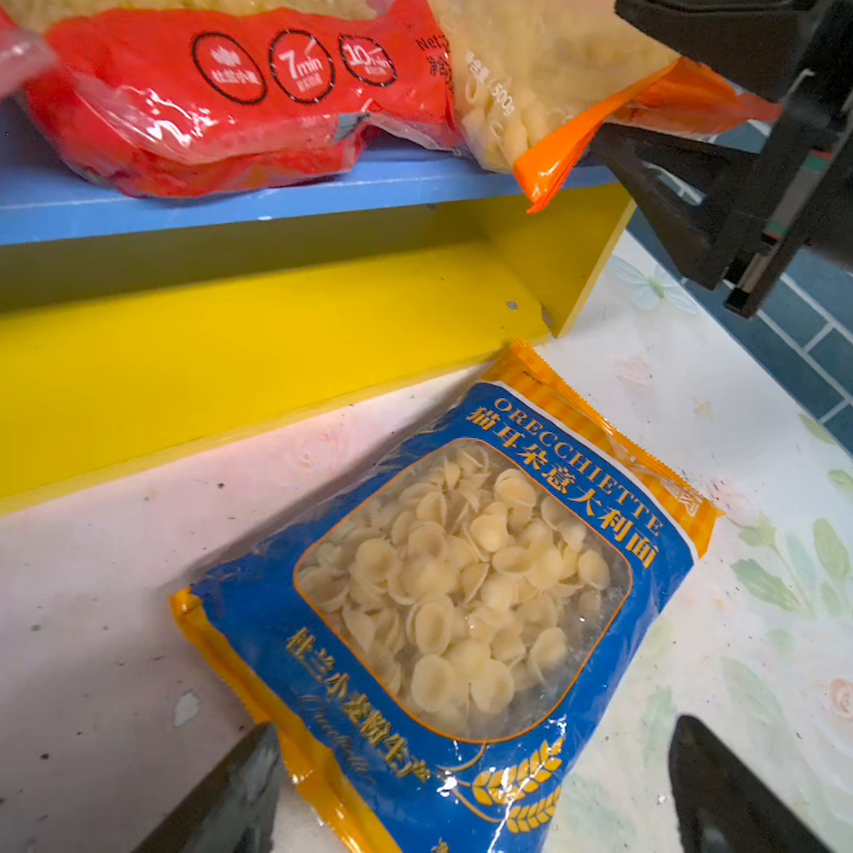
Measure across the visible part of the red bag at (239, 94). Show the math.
True size ≈ 13.9 cm
Opposite edges: (32, 114), (449, 74)
Size in the image = √((449 - 32)² + (114 - 74)²) = 419 px
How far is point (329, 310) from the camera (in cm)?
34.7
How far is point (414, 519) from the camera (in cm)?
24.5
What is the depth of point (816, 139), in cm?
13.9
